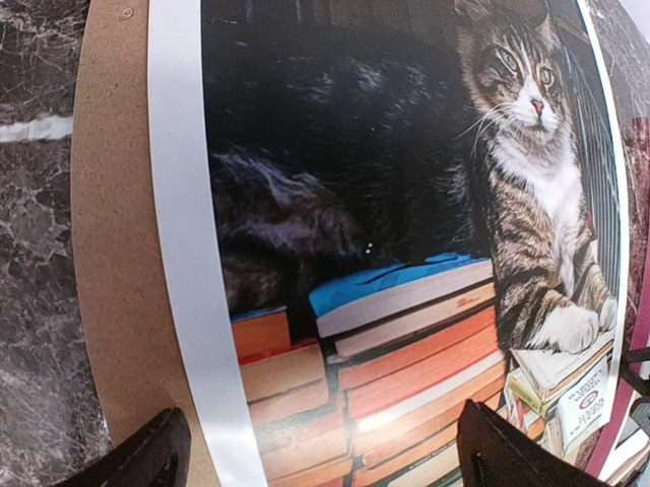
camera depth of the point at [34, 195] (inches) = 3.0
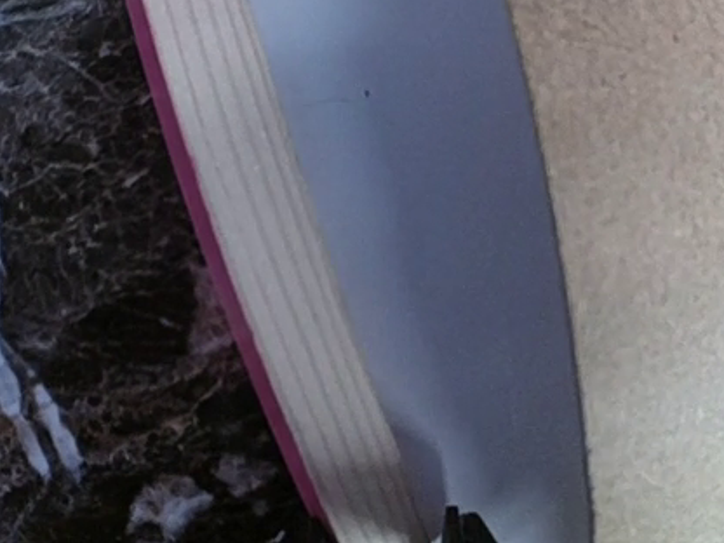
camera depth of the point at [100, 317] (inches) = 3.5
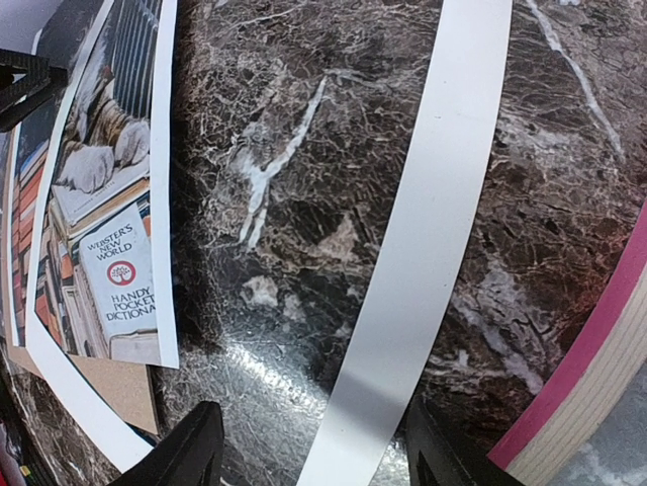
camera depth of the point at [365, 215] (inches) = 4.4
